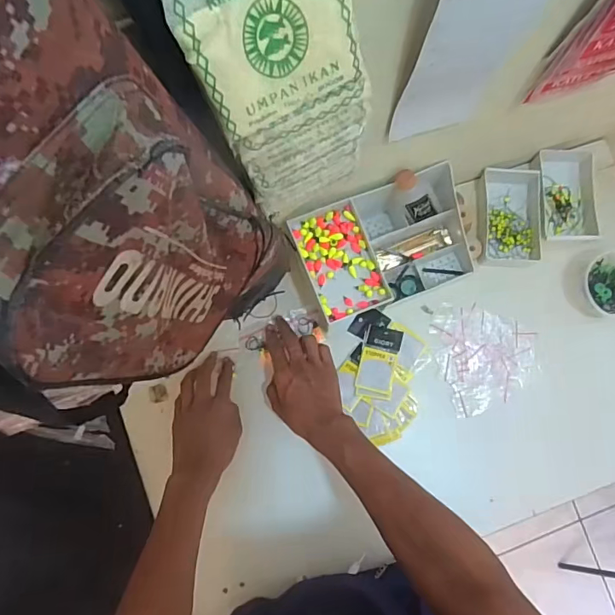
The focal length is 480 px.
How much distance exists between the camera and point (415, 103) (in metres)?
0.449

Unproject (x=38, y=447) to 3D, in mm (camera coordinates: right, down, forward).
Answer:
(-346, 185, 653)

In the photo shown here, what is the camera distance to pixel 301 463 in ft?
2.135

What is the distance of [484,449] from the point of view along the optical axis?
656 millimetres

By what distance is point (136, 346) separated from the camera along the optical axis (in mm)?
307

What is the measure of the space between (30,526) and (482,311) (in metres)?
0.674

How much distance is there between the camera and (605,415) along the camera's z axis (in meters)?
0.644

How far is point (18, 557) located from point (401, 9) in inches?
29.00

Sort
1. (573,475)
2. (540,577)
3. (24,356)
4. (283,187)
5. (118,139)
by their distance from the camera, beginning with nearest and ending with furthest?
(118,139) → (24,356) → (283,187) → (573,475) → (540,577)

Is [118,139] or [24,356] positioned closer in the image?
[118,139]

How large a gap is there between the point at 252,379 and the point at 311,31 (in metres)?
0.482

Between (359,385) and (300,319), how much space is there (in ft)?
0.417

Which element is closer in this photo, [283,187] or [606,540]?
[283,187]

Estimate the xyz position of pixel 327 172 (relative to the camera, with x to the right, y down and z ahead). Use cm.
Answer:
(2.0, -11.2, 41.4)

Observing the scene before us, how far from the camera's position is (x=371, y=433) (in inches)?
25.38

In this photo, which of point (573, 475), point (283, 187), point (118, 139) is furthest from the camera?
point (573, 475)

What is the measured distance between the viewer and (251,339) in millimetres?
683

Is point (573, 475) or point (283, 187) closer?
point (283, 187)

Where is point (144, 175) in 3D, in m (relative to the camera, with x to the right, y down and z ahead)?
(-0.069, -0.056, 0.220)

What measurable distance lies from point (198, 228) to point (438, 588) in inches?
13.45

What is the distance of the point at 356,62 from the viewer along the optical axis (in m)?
0.293

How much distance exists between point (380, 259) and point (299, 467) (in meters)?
0.319

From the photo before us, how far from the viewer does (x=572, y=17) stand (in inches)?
15.85
